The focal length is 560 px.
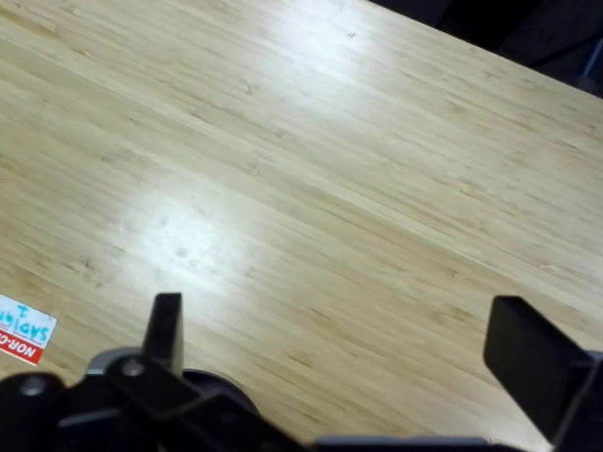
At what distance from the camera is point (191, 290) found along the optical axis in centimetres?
40.7

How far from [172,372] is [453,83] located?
0.382 meters

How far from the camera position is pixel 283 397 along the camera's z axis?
39.4cm

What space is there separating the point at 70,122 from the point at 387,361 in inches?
11.67

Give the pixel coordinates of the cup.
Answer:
(218, 385)

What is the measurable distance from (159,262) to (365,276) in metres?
0.151

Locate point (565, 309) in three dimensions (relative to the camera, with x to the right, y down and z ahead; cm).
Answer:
(18.1, 5.9, 41.4)

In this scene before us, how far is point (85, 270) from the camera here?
15.93 inches

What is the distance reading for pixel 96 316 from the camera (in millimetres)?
400

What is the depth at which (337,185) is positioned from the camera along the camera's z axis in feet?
1.392

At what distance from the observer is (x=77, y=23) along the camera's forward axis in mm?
434

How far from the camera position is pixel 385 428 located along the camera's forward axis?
0.392 metres

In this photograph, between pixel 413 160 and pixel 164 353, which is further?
pixel 413 160

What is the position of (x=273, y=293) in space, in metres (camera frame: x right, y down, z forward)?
(-0.020, 0.049, 0.409)

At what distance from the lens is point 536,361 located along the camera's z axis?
14.2 cm

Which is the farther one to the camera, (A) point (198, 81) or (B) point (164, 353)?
(A) point (198, 81)

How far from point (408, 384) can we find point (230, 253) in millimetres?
155
